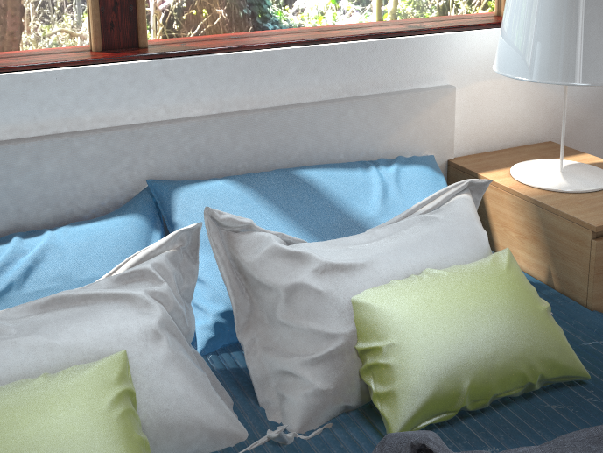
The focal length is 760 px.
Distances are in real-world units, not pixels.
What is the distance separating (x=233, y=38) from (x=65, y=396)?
116 centimetres

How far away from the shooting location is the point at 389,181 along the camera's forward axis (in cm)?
210

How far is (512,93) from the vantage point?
2.45 metres

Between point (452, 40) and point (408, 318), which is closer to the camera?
point (408, 318)

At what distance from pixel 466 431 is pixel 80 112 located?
1132mm

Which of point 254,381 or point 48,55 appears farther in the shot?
point 48,55

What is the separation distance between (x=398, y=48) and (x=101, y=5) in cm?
86

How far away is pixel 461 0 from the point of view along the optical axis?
241 cm

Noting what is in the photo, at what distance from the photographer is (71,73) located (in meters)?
1.82

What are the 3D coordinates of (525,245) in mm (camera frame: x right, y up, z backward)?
(612, -48, -2139)

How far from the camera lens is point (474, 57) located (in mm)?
2341

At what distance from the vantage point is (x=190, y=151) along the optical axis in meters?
1.99

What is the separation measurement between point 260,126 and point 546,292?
33.9 inches

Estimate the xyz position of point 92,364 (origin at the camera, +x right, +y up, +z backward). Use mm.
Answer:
(-369, -237, -1403)

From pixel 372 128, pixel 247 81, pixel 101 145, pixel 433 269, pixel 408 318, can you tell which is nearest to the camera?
pixel 408 318

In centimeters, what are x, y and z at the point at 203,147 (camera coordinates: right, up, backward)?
(-26, 21, -201)

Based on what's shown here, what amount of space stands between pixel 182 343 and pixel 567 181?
1.18 meters

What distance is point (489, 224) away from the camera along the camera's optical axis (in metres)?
2.26

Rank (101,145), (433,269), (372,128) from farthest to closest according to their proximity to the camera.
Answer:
1. (372,128)
2. (101,145)
3. (433,269)

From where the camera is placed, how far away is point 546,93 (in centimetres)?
252

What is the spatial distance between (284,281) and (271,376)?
186mm

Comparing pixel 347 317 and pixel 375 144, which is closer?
pixel 347 317

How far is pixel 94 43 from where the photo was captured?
6.36 feet
